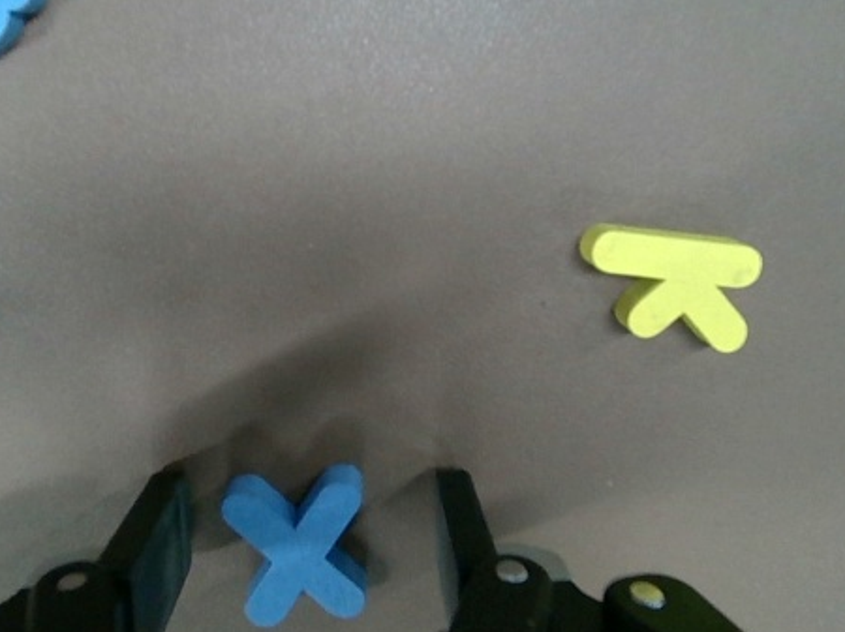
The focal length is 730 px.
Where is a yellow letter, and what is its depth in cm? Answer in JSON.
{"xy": [675, 285], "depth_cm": 13.8}
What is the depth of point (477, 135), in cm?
14.0
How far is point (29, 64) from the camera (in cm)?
13.6
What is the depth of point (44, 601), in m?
0.108
